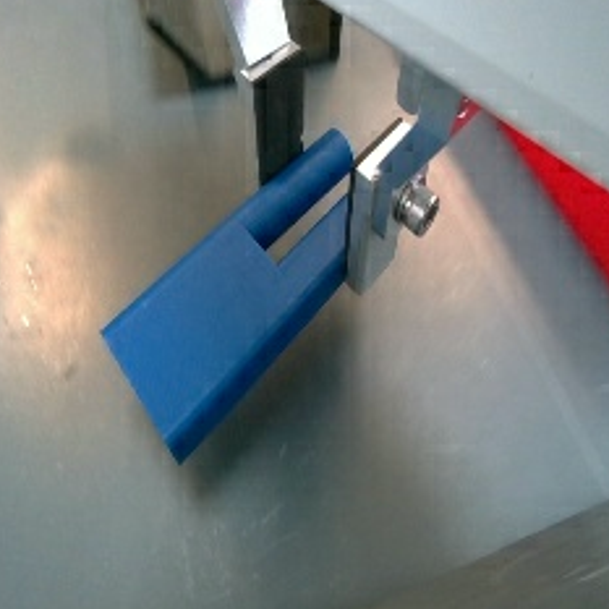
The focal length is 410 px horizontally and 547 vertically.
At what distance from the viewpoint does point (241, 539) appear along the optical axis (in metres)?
0.131

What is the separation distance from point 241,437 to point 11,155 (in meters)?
0.165

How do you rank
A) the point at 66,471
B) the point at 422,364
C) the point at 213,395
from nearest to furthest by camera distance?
the point at 213,395
the point at 66,471
the point at 422,364

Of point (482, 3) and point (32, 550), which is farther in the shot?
point (32, 550)

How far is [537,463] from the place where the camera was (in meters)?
0.144

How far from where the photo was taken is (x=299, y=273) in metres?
0.136

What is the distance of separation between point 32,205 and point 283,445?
0.147 m

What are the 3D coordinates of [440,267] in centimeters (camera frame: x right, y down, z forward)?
(6.0, -1.2, 18.0)

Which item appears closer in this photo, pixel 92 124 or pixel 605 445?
pixel 605 445

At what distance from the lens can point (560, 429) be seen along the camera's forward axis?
0.150 meters

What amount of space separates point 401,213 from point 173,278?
0.243 feet

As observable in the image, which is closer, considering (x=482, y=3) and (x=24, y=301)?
(x=482, y=3)

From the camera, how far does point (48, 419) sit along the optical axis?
146 mm

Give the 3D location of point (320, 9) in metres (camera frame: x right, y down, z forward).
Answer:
(0.009, -0.132, 0.240)

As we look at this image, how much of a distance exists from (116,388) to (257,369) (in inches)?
2.43

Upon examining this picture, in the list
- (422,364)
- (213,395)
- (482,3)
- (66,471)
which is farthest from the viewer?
(422,364)

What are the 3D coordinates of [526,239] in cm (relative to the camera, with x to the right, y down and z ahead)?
(10.3, -2.3, 18.8)

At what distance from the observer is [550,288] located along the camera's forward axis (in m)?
0.177

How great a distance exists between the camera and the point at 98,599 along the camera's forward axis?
12.3cm

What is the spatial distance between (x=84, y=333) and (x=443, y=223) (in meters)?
0.160

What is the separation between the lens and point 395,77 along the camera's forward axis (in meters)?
0.237

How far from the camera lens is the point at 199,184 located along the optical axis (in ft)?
0.646

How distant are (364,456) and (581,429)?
81 mm
